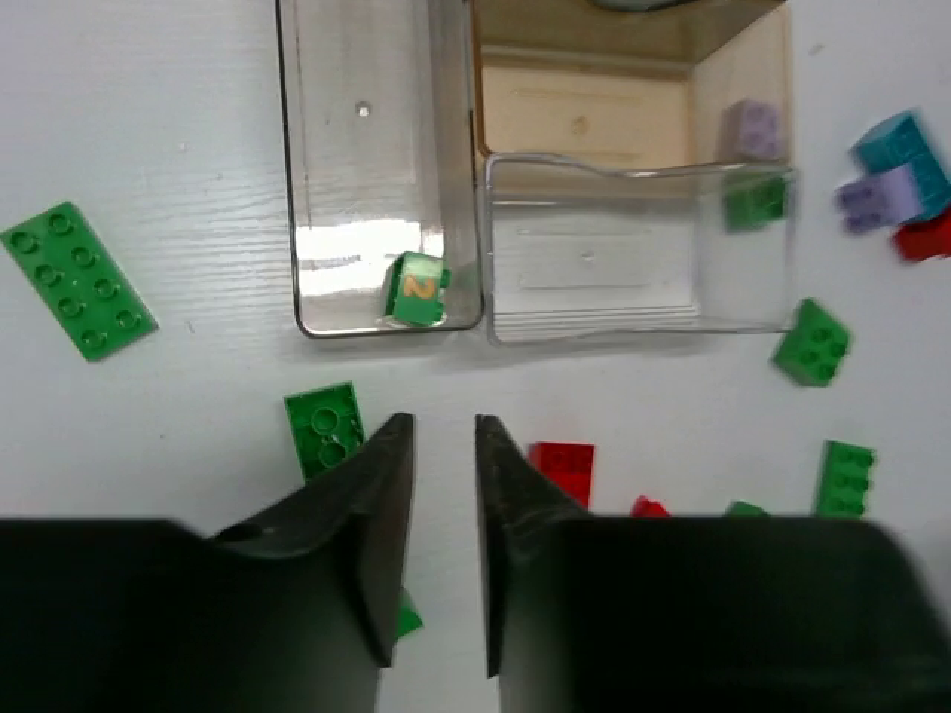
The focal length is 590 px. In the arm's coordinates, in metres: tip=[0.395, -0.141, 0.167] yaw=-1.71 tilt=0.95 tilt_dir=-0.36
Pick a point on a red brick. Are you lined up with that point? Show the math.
Red brick: pixel (565, 470)
Where the gripper would land if it went straight down: (364, 404)
Offset right in the picture ≈ 0.008 m
Offset up in the picture ≈ -0.004 m
Picture right, in the arm's axes = (cos(yaw), sin(yaw)) = (cos(-1.71), sin(-1.71)) = (-0.139, -0.990)
Picture up, in the arm's axes = (-sin(yaw), cos(yaw)) = (0.990, -0.139)
Move = offset right * picture right + offset up * picture up = 0.008 * (-0.139, -0.990) + (-0.004) * (0.990, -0.139) = (-0.005, -0.007) m
Target = tip + move = (0.395, -0.141) + (-0.005, -0.007) = (0.390, -0.148) m
Length of the move = sqrt((-0.005)^2 + (-0.007)^2) = 0.009 m
Lined up (within 0.02 m)? 0.009 < 0.02, so yes
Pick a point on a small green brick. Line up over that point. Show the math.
Small green brick: pixel (326, 428)
Where the gripper would land if it went straight down: (364, 404)
Offset right in the picture ≈ -0.021 m
Offset up in the picture ≈ -0.011 m
Picture right, in the arm's axes = (cos(yaw), sin(yaw)) = (cos(-1.71), sin(-1.71)) = (-0.139, -0.990)
Picture up, in the arm's axes = (-sin(yaw), cos(yaw)) = (0.990, -0.139)
Move = offset right * picture right + offset up * picture up = -0.021 * (-0.139, -0.990) + (-0.011) * (0.990, -0.139) = (-0.008, 0.022) m
Target = tip + move = (0.395, -0.141) + (-0.008, 0.022) = (0.387, -0.119) m
Length of the move = sqrt((-0.008)^2 + 0.022^2) = 0.023 m
Already lined up (within 0.02 m)? 0.023 >= 0.02, so no
